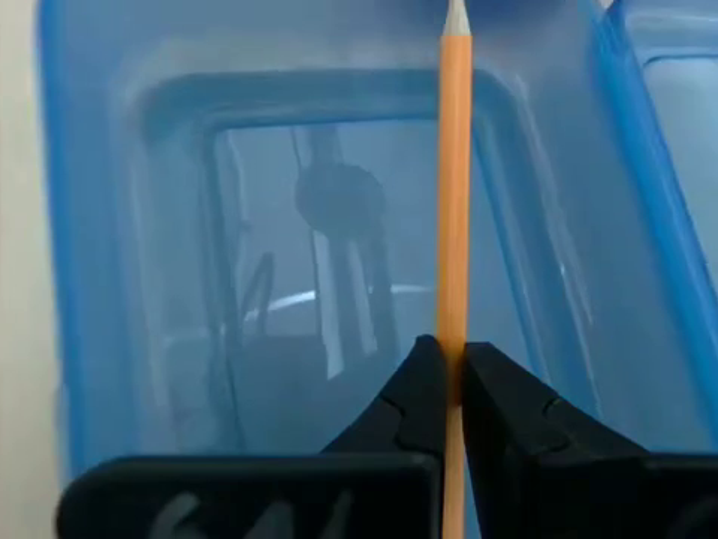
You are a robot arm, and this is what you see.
What distance separates the open blue pencil case near (114, 225) from the camera? In cm, please. A rough figure will do. Format: JSON

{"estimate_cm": 13}

Let me know the depth of the point at (501, 48). In cm, please. A rough figure will do. Format: JSON

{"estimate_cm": 16}

the depth at the point at (479, 346)? In cm, please. A rough figure will do. Format: JSON

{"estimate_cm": 10}

What is the depth value of the orange pencil near (453, 195)? In cm, please. A rough figure will do. Format: JSON

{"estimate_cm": 9}

